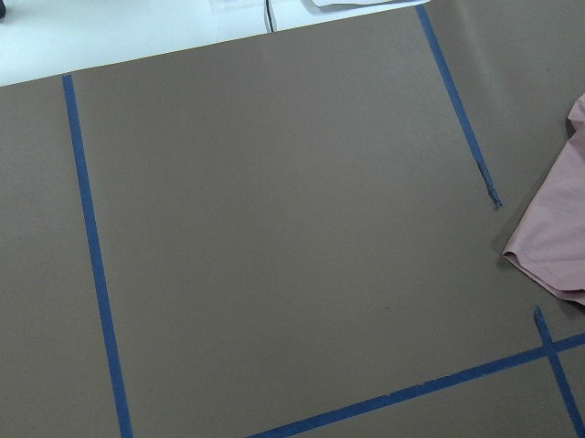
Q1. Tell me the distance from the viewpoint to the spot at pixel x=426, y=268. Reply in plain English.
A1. Measured from the camera, the spot at pixel x=426, y=268 is 42.2 cm away.

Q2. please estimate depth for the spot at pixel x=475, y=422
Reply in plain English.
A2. The image puts the spot at pixel x=475, y=422 at a depth of 39.1 cm.

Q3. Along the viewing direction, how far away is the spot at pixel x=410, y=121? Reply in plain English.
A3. Measured from the camera, the spot at pixel x=410, y=121 is 45.9 cm away.

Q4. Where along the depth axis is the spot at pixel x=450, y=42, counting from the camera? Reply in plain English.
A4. The distance from the camera to the spot at pixel x=450, y=42 comes out to 48.5 cm.

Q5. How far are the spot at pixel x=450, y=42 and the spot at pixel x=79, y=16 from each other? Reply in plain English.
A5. Between the spot at pixel x=450, y=42 and the spot at pixel x=79, y=16, the distance is 48.4 cm.

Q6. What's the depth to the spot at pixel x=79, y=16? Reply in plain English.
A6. Relative to the camera, the spot at pixel x=79, y=16 sits at a depth of 57.5 cm.

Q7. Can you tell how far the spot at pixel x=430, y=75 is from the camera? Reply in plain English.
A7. The z-distance from the camera to the spot at pixel x=430, y=75 is 47.3 cm.

